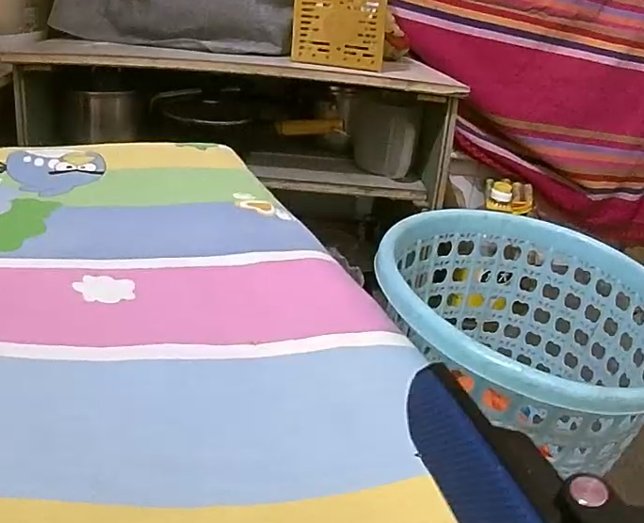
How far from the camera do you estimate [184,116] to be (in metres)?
0.976

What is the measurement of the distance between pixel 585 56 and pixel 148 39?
105.1 centimetres

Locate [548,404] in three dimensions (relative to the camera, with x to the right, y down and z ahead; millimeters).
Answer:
(124, 76, 288)

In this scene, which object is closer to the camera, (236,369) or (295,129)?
(236,369)

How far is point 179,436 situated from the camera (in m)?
0.248

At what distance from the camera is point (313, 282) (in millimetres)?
392

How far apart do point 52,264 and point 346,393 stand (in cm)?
22.0

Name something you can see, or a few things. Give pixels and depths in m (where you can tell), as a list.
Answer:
- yellow holder (340, 24): 0.897 m
- blue basket (542, 325): 0.517 m
- low cabinet (232, 71)

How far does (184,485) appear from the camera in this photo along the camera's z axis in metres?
0.222

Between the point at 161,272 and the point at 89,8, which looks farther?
the point at 89,8

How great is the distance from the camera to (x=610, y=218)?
1534 mm

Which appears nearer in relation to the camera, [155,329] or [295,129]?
[155,329]

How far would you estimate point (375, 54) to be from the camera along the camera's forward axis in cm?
91.3

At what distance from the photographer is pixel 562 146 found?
1.395m

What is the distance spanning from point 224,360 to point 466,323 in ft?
0.975

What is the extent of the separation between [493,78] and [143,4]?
2.673 feet

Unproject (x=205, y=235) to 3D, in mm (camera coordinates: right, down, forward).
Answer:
(-89, -20, 440)

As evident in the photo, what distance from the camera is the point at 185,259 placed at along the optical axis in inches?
15.77
